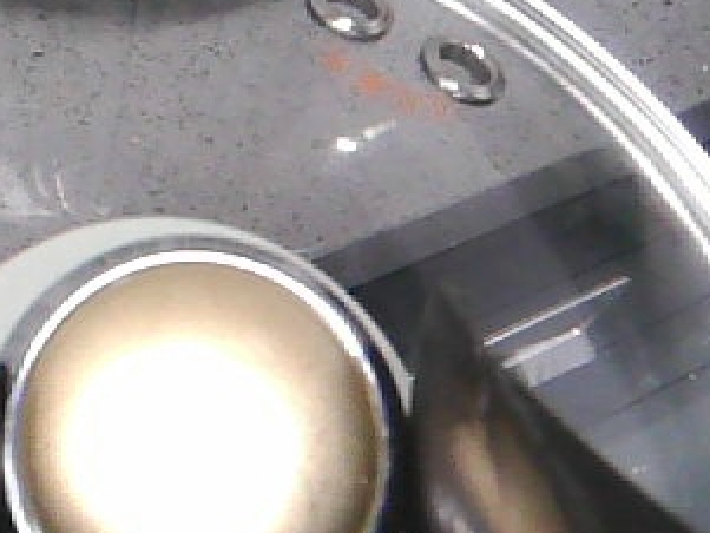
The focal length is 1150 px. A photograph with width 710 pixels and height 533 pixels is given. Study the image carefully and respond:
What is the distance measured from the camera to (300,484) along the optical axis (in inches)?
4.40

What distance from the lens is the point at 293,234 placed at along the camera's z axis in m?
0.353

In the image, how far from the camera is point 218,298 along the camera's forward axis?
0.116 meters

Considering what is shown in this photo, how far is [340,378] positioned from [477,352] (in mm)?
14

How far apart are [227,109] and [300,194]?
37 mm

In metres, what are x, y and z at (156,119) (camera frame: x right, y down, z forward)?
(-0.062, -0.046, 0.358)

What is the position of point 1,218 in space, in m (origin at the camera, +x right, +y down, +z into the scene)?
(-0.102, -0.014, 0.327)

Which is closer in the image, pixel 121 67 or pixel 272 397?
pixel 272 397

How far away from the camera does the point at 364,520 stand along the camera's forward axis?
4.41 inches

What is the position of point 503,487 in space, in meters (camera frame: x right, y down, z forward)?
(0.012, 0.018, 0.099)

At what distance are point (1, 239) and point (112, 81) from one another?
2.64 inches

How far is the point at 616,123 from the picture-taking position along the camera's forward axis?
213mm

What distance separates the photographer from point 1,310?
12.4 cm

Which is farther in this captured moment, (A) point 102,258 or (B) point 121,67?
(B) point 121,67

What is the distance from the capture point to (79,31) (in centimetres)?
36.5

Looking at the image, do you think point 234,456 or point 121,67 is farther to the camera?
point 121,67

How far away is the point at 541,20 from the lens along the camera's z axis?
22.0cm

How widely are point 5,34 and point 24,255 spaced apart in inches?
9.77

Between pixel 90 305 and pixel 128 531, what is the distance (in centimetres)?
2.2

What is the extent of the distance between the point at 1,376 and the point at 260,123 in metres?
0.263

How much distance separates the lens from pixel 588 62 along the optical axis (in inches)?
8.47
